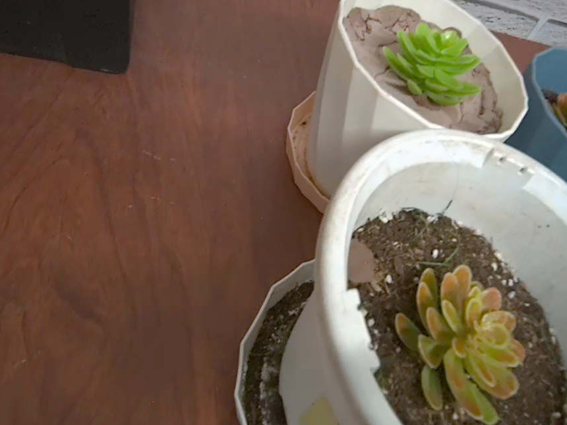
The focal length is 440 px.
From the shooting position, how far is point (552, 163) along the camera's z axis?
0.930 feet

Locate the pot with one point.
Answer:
[418,141]

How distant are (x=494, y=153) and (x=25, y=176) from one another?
10.88 inches

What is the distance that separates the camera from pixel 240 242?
0.310m

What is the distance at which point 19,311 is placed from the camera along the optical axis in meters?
0.259

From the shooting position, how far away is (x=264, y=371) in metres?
0.264

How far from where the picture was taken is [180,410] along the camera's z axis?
249 mm

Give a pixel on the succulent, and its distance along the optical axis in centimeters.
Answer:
[463,340], 18.2 centimeters

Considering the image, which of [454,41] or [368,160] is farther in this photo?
[454,41]

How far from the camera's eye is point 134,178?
0.317 meters

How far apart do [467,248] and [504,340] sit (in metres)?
0.062

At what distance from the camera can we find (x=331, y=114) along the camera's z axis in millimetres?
281

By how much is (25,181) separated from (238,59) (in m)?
0.195

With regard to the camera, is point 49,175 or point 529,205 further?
point 49,175

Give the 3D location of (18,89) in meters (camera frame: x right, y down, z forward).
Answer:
(-0.175, -0.079, 0.331)

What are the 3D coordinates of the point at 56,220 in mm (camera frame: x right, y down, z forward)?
(-132, 4, 289)

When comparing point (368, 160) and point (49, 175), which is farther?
point (49, 175)

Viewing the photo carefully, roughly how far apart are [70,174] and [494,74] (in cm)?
29.7

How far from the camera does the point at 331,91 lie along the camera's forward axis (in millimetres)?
273
